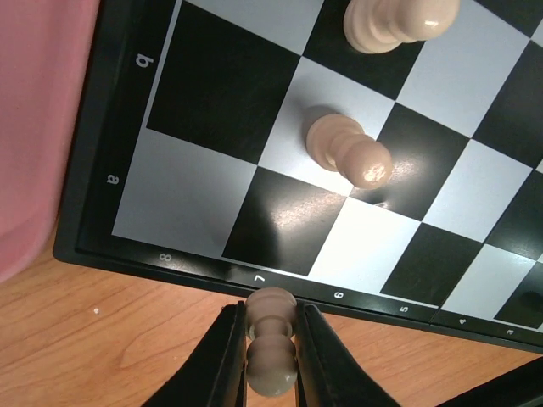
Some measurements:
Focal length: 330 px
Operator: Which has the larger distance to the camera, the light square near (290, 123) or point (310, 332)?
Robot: the light square near (290, 123)
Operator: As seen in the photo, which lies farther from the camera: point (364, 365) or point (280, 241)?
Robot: point (364, 365)
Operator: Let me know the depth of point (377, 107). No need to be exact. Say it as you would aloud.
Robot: four inches
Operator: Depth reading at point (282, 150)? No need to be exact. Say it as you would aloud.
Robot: four inches
